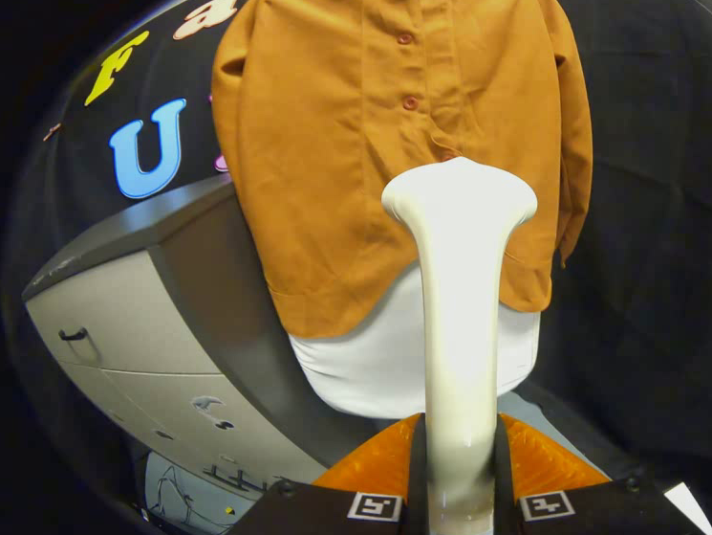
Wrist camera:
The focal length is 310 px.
is the spot at pixel [642, 458] closer than 20 cm to the camera
Yes or no? No
At what distance from the camera does the spot at pixel [450, 257] appear in cm? No need to be exact. 13
Could you estimate how far the spot at pixel [407, 158] is from the camera in cm? No need to be exact. 31
